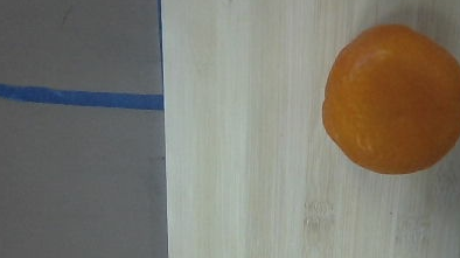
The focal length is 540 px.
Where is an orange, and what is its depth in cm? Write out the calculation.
Pixel: (395, 110)
Edge pixels: (363, 167), (427, 37)
Size in pixels = √((427 - 363)² + (167 - 37)²) = 145 px
Actual size ≈ 6.9 cm
Distance from the camera = focal length · actual size / size in pixels = 540 · 6.9 / 145 = 25.7 cm
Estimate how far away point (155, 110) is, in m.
0.349
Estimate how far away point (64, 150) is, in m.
0.371
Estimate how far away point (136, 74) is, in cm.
34.5
